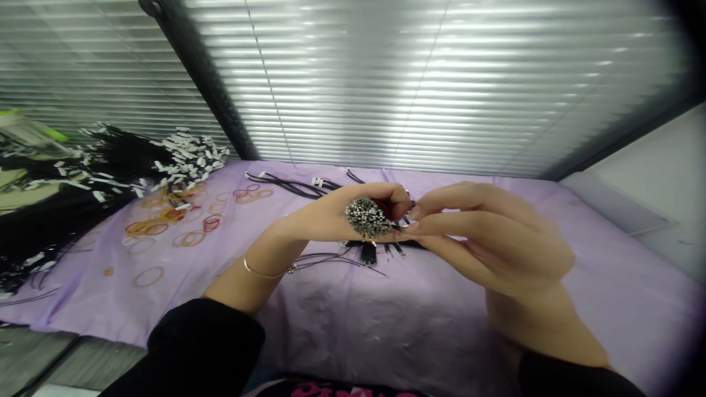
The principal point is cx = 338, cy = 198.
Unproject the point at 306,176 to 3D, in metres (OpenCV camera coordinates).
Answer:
(-0.100, -0.090, 0.544)

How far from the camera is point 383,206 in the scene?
0.148 m

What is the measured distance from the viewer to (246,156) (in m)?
0.641

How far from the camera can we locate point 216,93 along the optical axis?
0.466 m

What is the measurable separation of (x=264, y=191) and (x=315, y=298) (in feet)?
1.244

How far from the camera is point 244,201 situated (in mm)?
473

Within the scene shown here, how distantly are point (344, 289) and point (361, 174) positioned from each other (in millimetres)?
420

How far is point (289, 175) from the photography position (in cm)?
54.5

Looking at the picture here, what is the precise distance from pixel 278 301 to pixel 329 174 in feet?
1.422

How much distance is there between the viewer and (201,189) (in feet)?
1.682

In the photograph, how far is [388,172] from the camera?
1.840ft

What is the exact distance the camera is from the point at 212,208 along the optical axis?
1.485 ft

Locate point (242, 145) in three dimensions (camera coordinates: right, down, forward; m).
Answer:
(-0.340, -0.246, 0.613)

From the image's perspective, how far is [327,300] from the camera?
28.3 cm

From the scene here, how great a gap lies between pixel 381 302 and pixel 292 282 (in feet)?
0.513

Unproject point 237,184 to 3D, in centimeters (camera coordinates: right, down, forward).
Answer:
(-30.7, -5.3, 52.5)

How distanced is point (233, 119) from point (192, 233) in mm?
458
